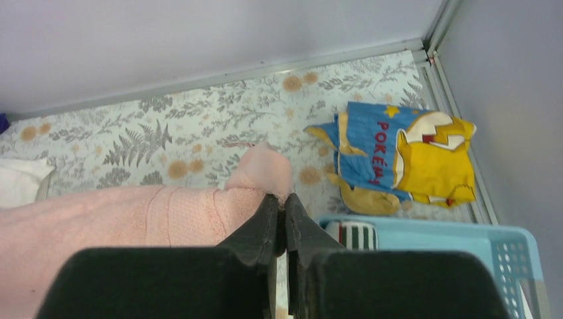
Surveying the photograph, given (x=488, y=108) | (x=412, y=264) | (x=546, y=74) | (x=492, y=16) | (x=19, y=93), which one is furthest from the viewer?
(x=19, y=93)

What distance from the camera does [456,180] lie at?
1.518 ft

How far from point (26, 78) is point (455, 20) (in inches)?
33.16

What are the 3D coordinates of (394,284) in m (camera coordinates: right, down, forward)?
(0.012, 0.013, 0.031)

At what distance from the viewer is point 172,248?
3.4 centimetres

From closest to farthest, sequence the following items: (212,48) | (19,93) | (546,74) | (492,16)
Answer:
(546,74) < (492,16) < (212,48) < (19,93)

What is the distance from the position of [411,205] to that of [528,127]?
19.8cm

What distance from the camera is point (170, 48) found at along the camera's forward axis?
548 mm

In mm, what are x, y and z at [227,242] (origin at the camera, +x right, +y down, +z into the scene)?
(-16, 22, 82)

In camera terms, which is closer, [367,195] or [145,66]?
[367,195]

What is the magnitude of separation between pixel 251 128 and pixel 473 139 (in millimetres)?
420

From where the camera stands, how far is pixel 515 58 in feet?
1.33

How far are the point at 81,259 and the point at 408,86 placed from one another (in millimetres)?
618

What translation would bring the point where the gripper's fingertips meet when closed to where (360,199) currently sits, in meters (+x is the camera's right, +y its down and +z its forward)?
(0.133, 0.045, 0.351)

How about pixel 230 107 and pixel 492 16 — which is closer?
pixel 492 16

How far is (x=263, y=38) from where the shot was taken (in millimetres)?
556

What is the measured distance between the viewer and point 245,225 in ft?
0.32

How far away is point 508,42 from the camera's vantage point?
1.354 ft

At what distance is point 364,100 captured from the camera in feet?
1.86

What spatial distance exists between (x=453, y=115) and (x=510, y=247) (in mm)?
251

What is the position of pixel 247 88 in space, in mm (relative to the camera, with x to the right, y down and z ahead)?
(-78, -158, 612)

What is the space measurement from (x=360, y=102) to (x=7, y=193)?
0.74 m

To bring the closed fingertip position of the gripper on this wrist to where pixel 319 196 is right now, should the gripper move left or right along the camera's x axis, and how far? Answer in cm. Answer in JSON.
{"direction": "right", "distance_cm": 6.4}

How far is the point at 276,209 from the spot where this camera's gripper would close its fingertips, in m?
0.04

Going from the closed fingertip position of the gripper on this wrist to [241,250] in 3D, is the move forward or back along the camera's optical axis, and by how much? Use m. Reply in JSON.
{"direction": "back", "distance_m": 0.074}

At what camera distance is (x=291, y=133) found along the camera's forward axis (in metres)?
0.56

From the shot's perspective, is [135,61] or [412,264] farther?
[135,61]
